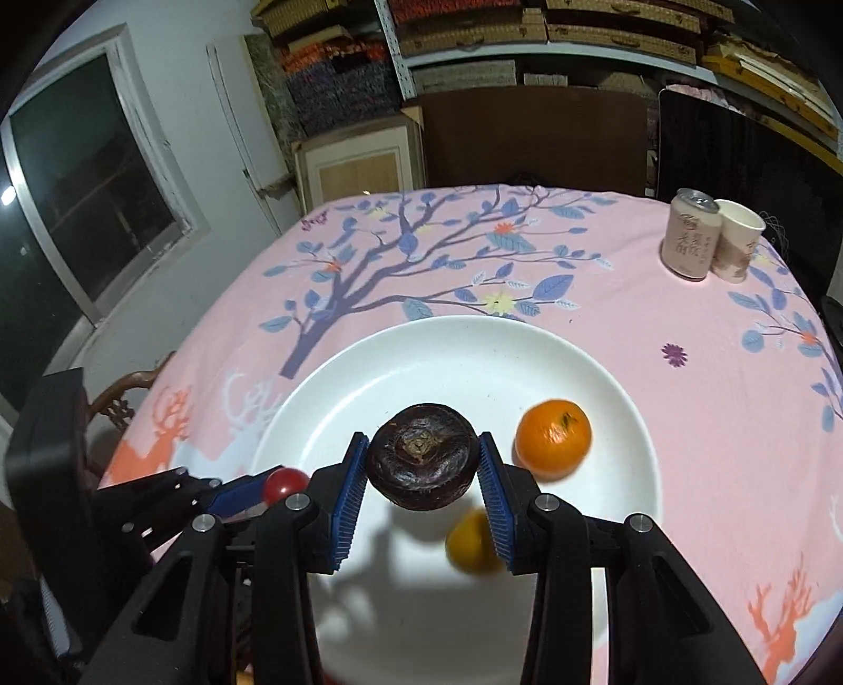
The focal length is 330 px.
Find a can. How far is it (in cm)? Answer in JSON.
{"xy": [689, 233], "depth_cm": 23.3}
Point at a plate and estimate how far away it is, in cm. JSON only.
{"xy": [474, 358], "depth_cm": 24.1}
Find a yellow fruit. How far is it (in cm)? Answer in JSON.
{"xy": [469, 543], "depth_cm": 13.9}
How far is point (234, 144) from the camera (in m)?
0.990
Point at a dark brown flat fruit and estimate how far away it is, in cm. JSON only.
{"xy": [421, 455], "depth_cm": 10.9}
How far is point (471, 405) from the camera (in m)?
0.228
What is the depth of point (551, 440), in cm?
16.2
